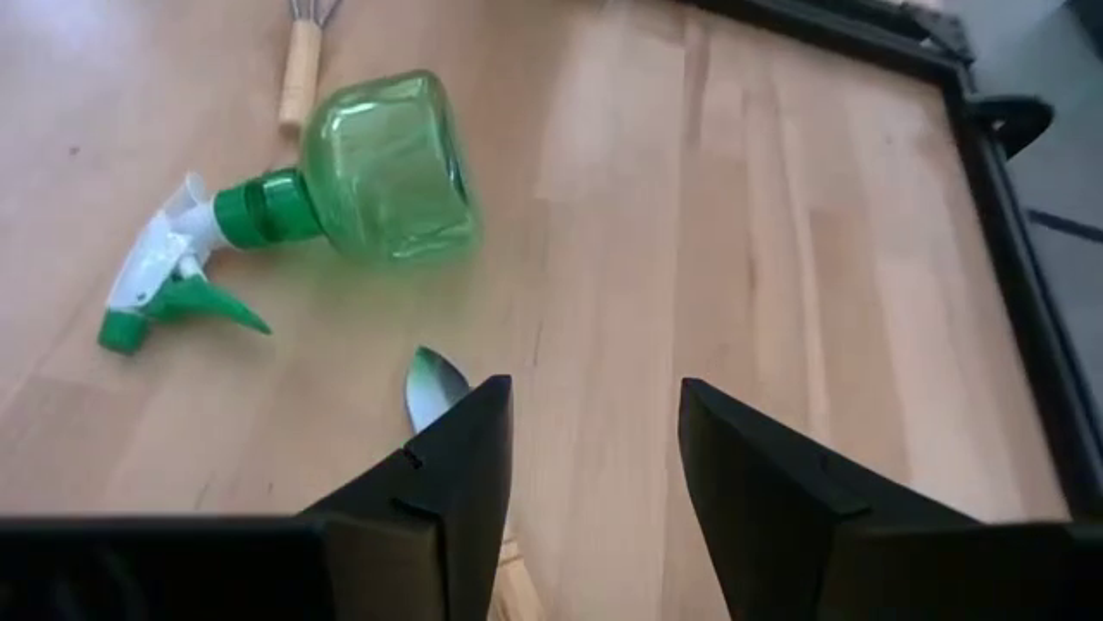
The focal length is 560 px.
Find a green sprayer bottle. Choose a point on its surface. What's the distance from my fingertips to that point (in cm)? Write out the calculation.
Where the fingertips would meet: pixel (602, 404), depth: about 10.9 cm
Green sprayer bottle: pixel (373, 192), depth: about 24.3 cm
Forward = object depth - fingertip depth = 24.3 - 10.9 = 13.4 cm
Right of the fingertips: about -8.7 cm
Down from the fingertips: about -6.9 cm
Straight-line distance = sqrt(forward^2 + right^2 + down^2) = sqrt(13.4^2 + (-8.7)^2 + (-6.9)^2) = 17.4 cm
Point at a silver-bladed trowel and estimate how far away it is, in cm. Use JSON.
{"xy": [438, 387], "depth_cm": 26.9}
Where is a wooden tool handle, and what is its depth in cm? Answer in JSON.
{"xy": [300, 75], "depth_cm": 32.6}
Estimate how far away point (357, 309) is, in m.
0.279
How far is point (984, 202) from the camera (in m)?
0.427
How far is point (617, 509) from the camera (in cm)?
26.2
